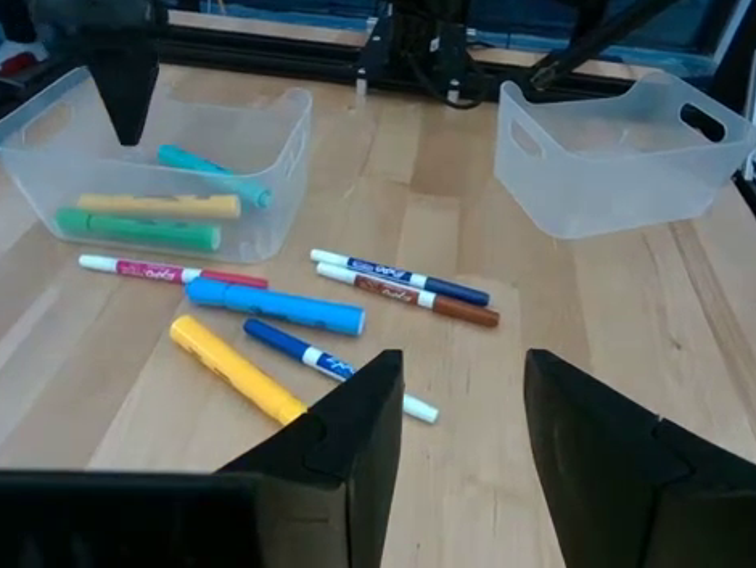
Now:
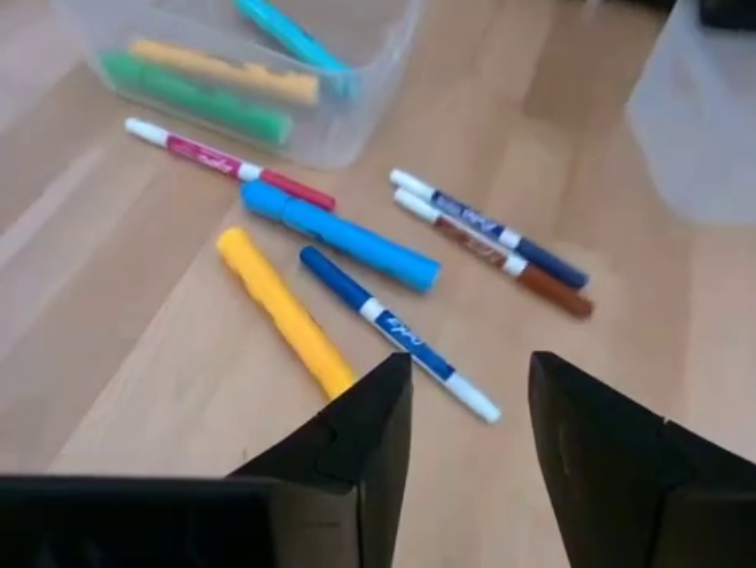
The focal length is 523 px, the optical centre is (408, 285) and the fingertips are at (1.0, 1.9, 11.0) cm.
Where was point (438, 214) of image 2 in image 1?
[355, 274]
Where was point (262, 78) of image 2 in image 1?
[191, 203]
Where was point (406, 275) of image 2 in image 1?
[336, 324]
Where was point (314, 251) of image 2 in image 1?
[255, 322]
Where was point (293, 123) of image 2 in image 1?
[222, 232]
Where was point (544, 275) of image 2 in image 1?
[453, 301]
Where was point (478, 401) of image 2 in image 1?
[415, 406]
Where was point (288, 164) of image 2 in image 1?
[223, 264]
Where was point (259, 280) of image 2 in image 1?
[212, 352]
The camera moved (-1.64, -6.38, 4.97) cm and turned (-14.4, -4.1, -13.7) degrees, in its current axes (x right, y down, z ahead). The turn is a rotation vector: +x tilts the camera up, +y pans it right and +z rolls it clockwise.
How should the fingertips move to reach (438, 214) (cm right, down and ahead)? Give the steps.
In image 1: (355, 274)
Lens distortion: small
Corrected for the turn = (355, 274) rotated by (14.4, 4.1, 13.7) degrees = (411, 132)
Parallax in y = 132 - 214 = -82 px
Pixels from centre = 132 - 285 = -153 px
Depth = (focal length × move down - pixels from centre × move ahead) / parallax = (523 × (-6.38) - (-153) × 4.97) / (-82) = (-3336.74 - (-760.41)) / (-82) = -2576.33 / (-82) = 31.4 cm
Right of the camera = (x - centre x) × depth / focal length = (438 - 408) × 31.4 / 523 = 1.8 cm
Down from the camera = (y - centre y) × depth / focal length = (214 - 285) × 31.4 / 523 = -4.3 cm
Offset = (right, down, depth) - fingertips = (1.8, -4.3, 31.4) - (1.0, 1.9, 11.0) = (0.8, -6.2, 20.4) cm
Is that point where the fingertips would close? no
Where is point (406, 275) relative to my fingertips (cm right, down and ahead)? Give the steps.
In image 1: (336, 324)
Lens distortion: small
Corrected for the turn = (336, 324) rotated by (14.4, 4.1, 13.7) degrees = (381, 179)
Parallax in y = 179 - 275 = -96 px
Pixels from centre = 179 - 285 = -106 px
Depth = (focal length × move down - pixels from centre × move ahead) / parallax = (523 × (-6.38) - (-106) × 4.97) / (-96) = (-3336.74 - (-526.82)) / (-96) = -2809.92 / (-96) = 29.3 cm
Right of the camera = (x - centre x) × depth / focal length = (406 - 408) × 29.3 / 523 = -0.1 cm
Down from the camera = (y - centre y) × depth / focal length = (275 - 285) × 29.3 / 523 = -0.6 cm
Offset = (right, down, depth) - fingertips = (-0.1, -0.6, 29.3) - (1.0, 1.9, 11.0) = (-1.1, -2.5, 18.3) cm
Is that point where the fingertips would close? no
